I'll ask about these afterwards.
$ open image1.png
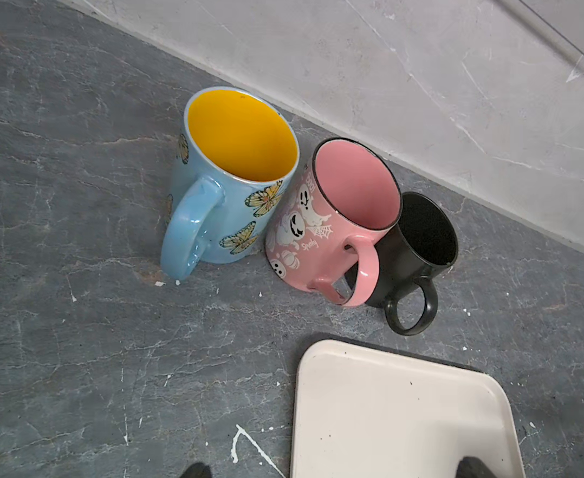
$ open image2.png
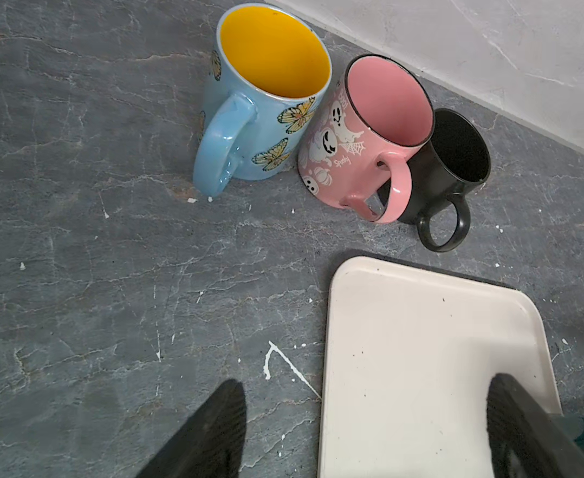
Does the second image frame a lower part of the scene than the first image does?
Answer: Yes.
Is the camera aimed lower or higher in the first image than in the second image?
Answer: Higher.
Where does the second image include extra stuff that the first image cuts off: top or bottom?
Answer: Bottom.
